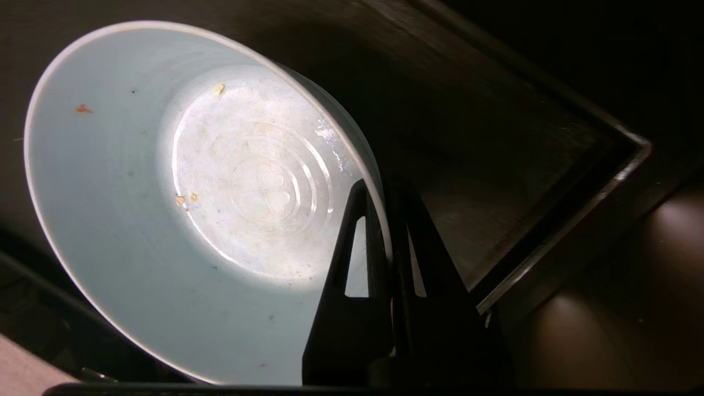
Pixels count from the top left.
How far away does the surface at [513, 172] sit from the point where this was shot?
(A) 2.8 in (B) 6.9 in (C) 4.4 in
B
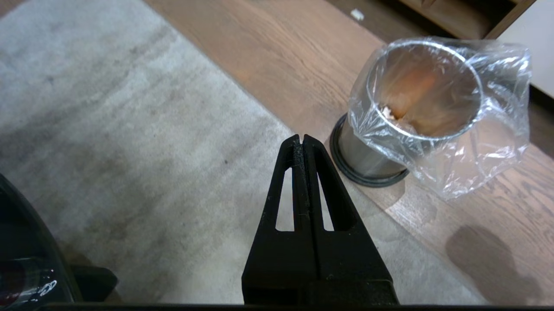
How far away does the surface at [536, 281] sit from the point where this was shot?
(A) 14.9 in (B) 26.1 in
B
